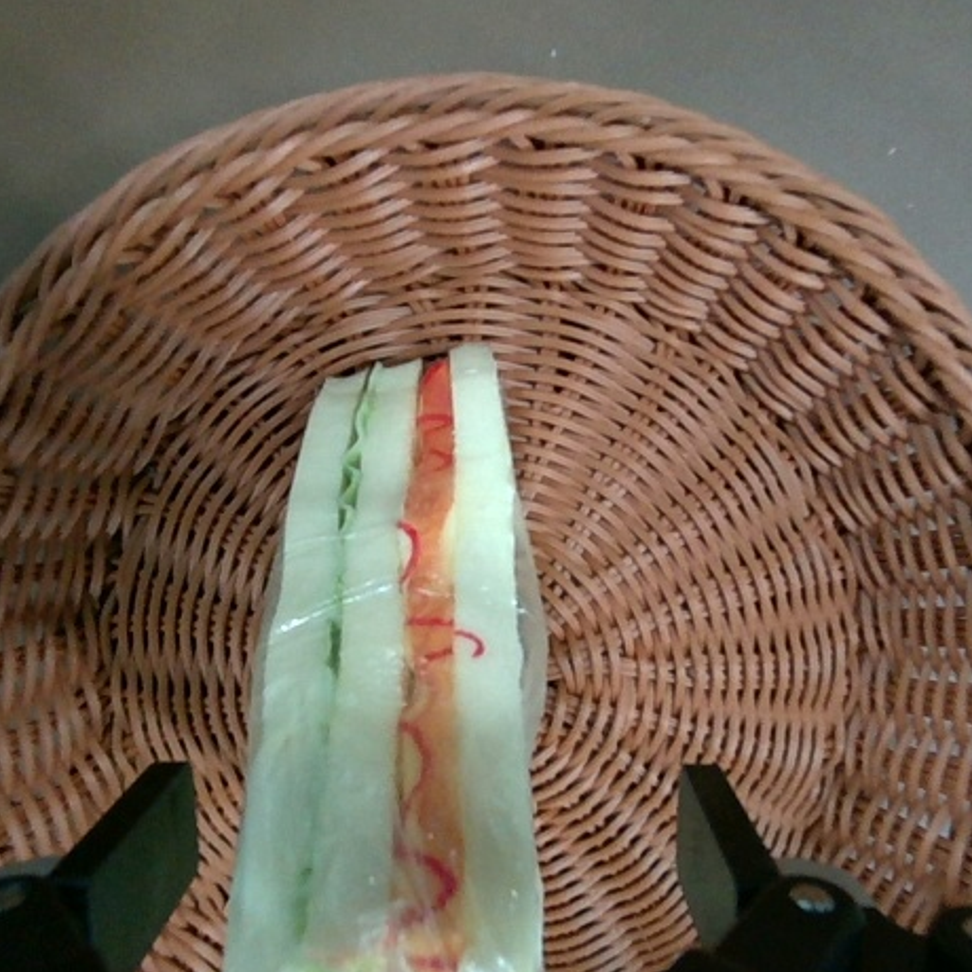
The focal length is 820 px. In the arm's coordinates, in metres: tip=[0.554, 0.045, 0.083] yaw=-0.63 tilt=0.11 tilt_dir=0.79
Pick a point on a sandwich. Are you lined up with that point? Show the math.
Sandwich: pixel (396, 713)
Where the gripper would land: (443, 776)
Gap right in the picture: about -0.007 m
Gap up in the picture: about 0.018 m
Picture right, in the arm's axes = (cos(yaw), sin(yaw)) = (cos(-0.63), sin(-0.63)) = (0.808, -0.589)
Picture up, in the arm's axes = (-sin(yaw), cos(yaw)) = (0.589, 0.808)
Move = gap right * picture right + gap up * picture up = -0.007 * (0.808, -0.589) + 0.018 * (0.589, 0.808) = (0.005, 0.019) m
New position = tip + move = (0.554, 0.045) + (0.005, 0.019) = (0.559, 0.064) m
Length of the move = sqrt(0.005^2 + 0.019^2) = 0.01965 m
Lined up (within 0.02 m)? 0.01965 < 0.02, so yes
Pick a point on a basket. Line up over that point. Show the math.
Basket: pixel (837, 419)
Where the gripper would land: (443, 776)
Gap right in the picture: about 0.102 m
Gap up in the picture: about 0.073 m
Picture right, in the arm's axes = (cos(yaw), sin(yaw)) = (cos(-0.63), sin(-0.63)) = (0.808, -0.589)
Picture up, in the arm's axes = (-sin(yaw), cos(yaw)) = (0.589, 0.808)
Move = gap right * picture right + gap up * picture up = 0.102 * (0.808, -0.589) + 0.073 * (0.589, 0.808) = (0.125, -0.001) m
New position = tip + move = (0.554, 0.045) + (0.125, -0.001) = (0.679, 0.044) m
Length of the move = sqrt(0.125^2 + (-0.001)^2) = 0.125 m
Lined up before moving (within 0.02 m)? 0.125 >= 0.02, so no
